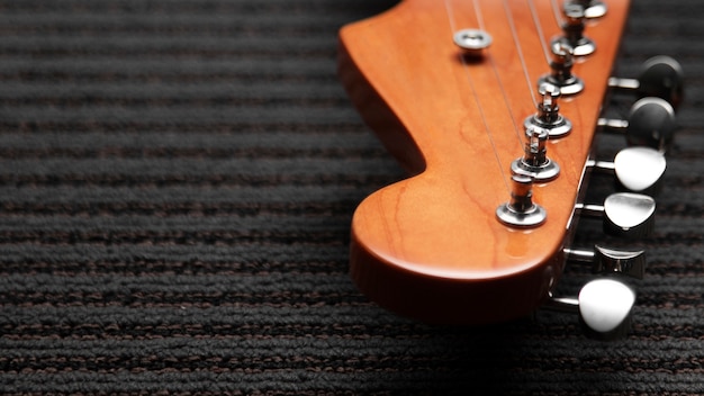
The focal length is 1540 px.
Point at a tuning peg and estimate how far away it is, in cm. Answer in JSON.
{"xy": [601, 308], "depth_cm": 52.8}
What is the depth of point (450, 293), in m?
0.510
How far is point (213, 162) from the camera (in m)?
0.741
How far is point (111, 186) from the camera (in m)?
0.721
